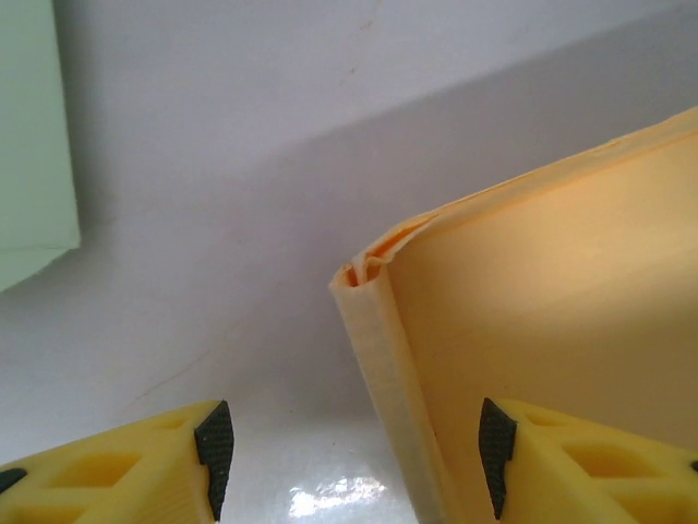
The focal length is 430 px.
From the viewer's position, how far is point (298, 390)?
0.116 metres

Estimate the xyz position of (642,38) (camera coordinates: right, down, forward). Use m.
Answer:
(0.077, -0.059, 0.112)

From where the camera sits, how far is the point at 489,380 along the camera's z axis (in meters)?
0.115

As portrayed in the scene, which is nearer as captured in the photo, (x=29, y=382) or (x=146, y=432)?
(x=146, y=432)

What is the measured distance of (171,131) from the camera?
0.113 m

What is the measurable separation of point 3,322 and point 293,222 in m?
0.083

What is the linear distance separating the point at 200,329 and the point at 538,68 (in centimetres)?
11.4

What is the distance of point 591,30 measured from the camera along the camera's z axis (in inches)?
4.41

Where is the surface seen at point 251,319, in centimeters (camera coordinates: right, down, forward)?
(-2.6, 1.6, 11.5)

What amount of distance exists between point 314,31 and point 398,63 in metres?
0.024

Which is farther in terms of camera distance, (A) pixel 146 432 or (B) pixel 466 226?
(B) pixel 466 226

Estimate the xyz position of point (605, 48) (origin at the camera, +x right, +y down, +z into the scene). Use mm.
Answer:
(68, -56, 112)

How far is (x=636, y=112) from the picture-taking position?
0.113 metres

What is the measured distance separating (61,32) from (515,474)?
148 millimetres

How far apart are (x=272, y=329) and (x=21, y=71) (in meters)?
0.094

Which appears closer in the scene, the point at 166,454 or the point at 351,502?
the point at 166,454

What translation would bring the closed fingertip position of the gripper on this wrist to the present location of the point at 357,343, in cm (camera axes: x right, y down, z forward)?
(0.0, -1.5, 1.2)

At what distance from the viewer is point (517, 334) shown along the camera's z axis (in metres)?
0.115

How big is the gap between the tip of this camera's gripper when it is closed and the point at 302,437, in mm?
30

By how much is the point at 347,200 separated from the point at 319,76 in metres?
0.033

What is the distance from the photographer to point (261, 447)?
0.117m

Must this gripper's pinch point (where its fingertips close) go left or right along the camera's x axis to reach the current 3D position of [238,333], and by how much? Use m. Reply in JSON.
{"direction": "left", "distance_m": 0.032}

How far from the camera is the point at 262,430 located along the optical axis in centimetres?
11.7

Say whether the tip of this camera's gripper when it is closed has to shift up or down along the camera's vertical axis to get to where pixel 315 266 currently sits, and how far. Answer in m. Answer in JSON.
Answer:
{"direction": "up", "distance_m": 0.033}

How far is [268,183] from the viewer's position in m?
0.113
